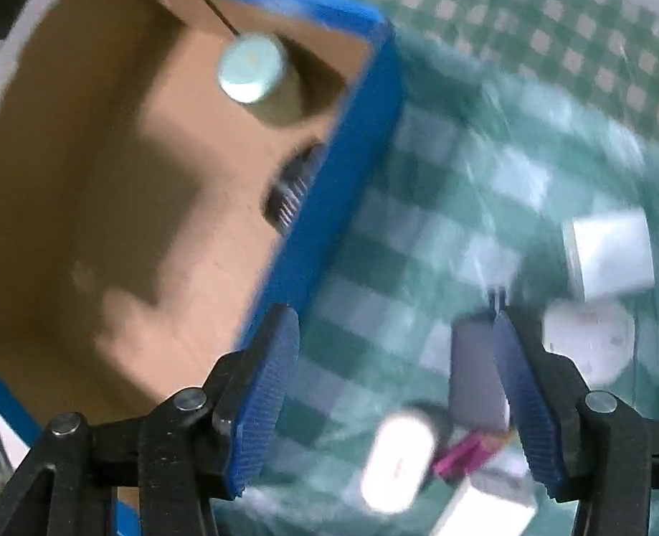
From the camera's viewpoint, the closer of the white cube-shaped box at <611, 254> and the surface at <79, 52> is the white cube-shaped box at <611, 254>.
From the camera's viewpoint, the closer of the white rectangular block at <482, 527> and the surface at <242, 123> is the white rectangular block at <482, 527>.
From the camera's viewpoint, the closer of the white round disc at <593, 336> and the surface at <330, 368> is the white round disc at <593, 336>.
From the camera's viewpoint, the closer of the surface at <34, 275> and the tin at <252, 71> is the tin at <252, 71>.
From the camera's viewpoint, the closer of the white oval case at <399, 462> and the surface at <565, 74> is the white oval case at <399, 462>.
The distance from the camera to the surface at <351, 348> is 28.1 cm.
